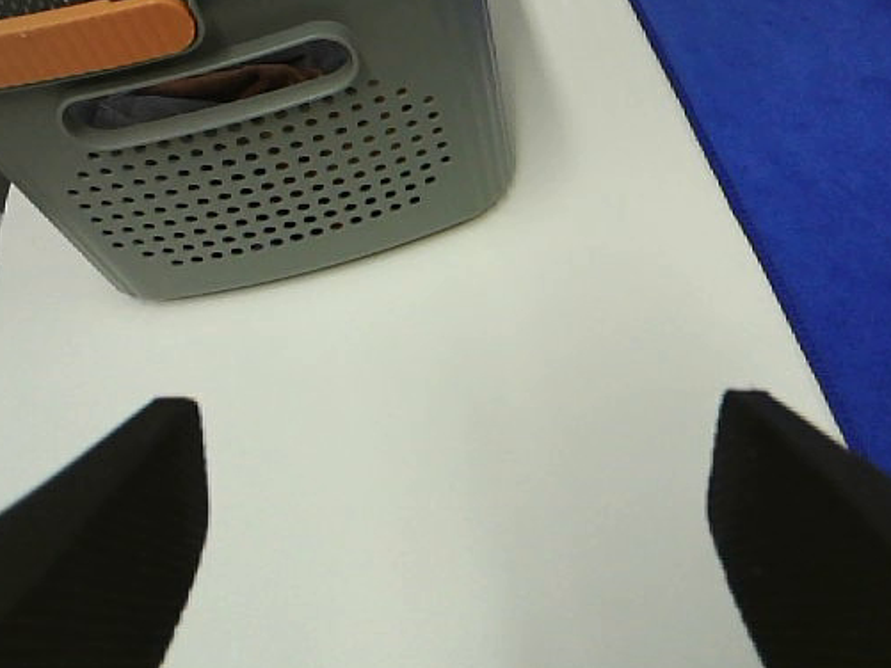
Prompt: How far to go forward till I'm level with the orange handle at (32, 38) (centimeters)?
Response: Around 21.8 centimeters to go.

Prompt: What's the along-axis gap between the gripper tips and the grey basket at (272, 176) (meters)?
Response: About 0.283 meters along the axis.

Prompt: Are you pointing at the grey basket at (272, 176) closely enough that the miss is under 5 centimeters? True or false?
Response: false

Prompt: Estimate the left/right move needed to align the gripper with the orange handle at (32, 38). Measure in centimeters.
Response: Roughly 14.7 centimeters left for the orange handle at (32, 38).

